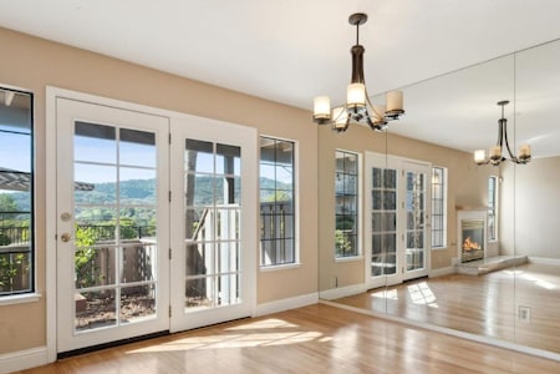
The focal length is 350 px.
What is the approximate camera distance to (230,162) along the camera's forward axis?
4.13m

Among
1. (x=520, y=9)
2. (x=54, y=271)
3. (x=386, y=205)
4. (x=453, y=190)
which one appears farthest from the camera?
(x=386, y=205)

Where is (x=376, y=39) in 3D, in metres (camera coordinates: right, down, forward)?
(0.82, -1.23, 3.01)

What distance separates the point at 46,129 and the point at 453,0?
129 inches

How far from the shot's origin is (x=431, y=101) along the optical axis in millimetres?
3965

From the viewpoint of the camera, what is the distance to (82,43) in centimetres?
319

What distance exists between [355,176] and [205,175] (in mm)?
2084

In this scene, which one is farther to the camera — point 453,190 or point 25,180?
point 453,190

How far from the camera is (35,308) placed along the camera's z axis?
9.52 ft

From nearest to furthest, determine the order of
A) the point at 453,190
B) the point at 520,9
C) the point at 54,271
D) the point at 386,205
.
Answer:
1. the point at 520,9
2. the point at 54,271
3. the point at 453,190
4. the point at 386,205

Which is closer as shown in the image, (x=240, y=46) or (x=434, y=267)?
(x=240, y=46)

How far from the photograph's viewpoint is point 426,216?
13.8ft

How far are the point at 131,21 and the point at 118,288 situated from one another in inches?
90.2

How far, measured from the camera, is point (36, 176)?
3.00 meters

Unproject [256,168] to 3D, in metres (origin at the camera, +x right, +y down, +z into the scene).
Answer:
(-0.27, -0.21, 4.31)

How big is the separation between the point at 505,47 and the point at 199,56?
275 centimetres

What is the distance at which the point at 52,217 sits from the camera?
9.94ft

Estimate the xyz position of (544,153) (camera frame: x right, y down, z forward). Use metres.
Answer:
(2.38, -0.29, 3.05)

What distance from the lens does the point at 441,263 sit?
394 centimetres

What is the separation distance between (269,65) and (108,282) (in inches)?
101

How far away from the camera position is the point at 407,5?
2.51 meters

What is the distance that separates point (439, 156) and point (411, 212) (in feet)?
2.56

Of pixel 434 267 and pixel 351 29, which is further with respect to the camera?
pixel 434 267
